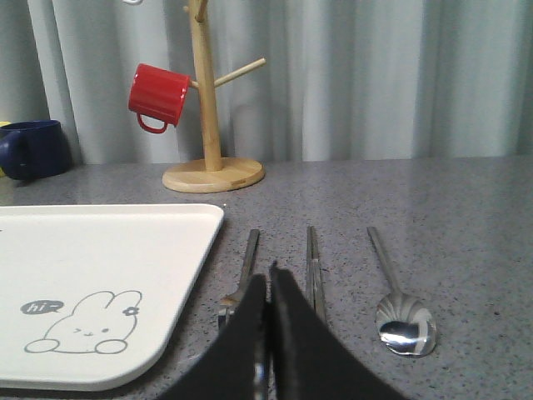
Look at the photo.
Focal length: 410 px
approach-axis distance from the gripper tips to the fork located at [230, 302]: 143 millimetres.
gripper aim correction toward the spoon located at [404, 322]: 87 millimetres to the right, then 104 millimetres down.
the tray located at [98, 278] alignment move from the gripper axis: 144 millimetres to the left, then 121 millimetres down.
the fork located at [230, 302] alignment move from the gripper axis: 28 millimetres to the left, then 103 millimetres down.
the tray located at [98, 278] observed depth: 348 millimetres.
